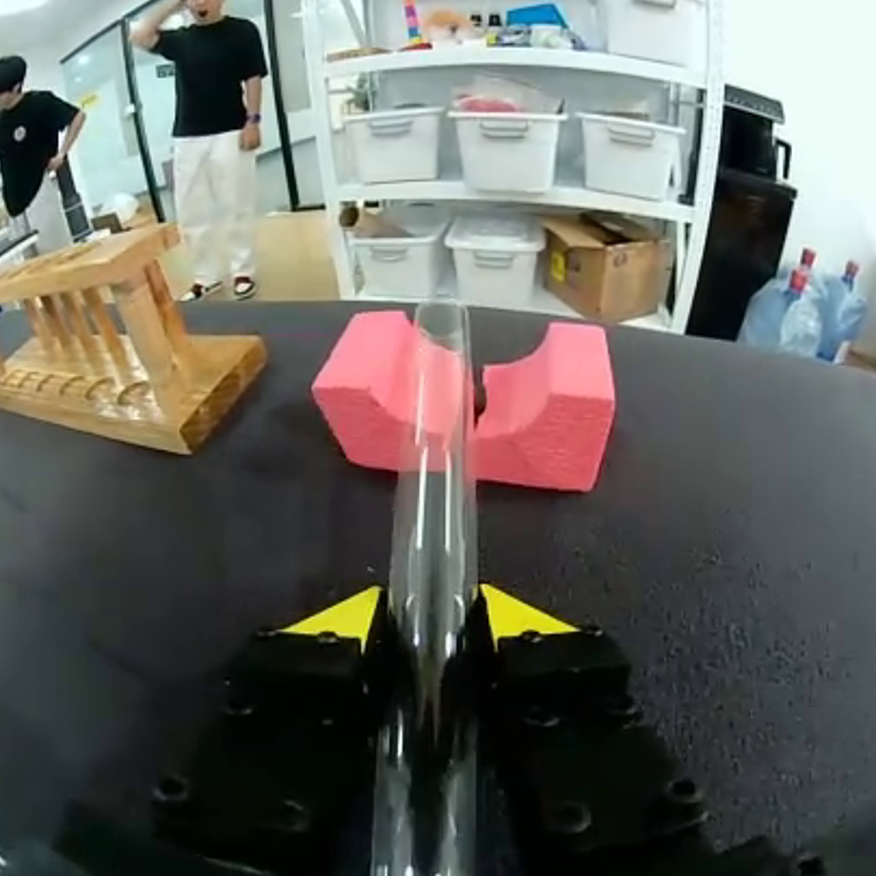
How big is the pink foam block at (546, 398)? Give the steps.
Real size ≈ 5.5 cm
Opposite edges: (540, 488), (552, 322)
Size in the image = √((552 - 540)² + (488 - 322)²) = 166 px
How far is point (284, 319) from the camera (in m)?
0.243
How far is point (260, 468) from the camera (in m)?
0.158
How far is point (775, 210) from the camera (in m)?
1.067
